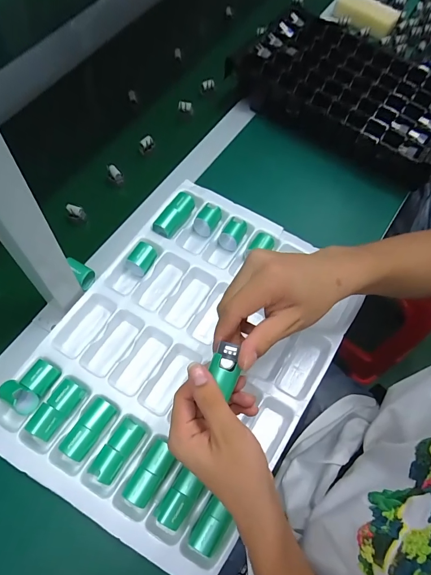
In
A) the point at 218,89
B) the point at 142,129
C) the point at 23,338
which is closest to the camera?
the point at 23,338

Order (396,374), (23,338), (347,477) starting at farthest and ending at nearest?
(396,374)
(23,338)
(347,477)

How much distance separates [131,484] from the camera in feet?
1.002

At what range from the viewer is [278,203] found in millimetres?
691

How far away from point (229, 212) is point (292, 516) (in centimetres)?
44.2

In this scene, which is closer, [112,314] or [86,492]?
[86,492]

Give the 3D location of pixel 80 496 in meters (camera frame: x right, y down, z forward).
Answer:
(-0.145, 0.226, 0.299)

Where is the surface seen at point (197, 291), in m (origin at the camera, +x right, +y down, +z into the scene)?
(-0.027, 0.019, 0.483)

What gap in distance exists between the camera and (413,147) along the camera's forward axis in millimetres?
591

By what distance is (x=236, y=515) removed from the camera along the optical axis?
23.1cm

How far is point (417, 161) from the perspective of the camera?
57.8 centimetres

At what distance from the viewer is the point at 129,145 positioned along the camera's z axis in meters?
0.611

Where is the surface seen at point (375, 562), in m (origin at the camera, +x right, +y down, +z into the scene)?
(0.121, 0.208, 0.207)

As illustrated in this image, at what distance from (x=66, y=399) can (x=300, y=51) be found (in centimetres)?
68.5

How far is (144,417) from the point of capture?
355 mm

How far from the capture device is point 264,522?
0.228 meters

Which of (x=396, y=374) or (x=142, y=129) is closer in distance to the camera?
(x=142, y=129)

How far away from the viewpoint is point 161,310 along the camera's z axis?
445 millimetres

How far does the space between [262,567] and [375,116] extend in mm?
658

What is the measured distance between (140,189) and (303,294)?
0.404m

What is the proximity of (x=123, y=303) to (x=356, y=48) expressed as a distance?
1.992 feet

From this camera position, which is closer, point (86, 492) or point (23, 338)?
point (86, 492)

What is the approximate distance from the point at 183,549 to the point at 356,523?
0.174 meters
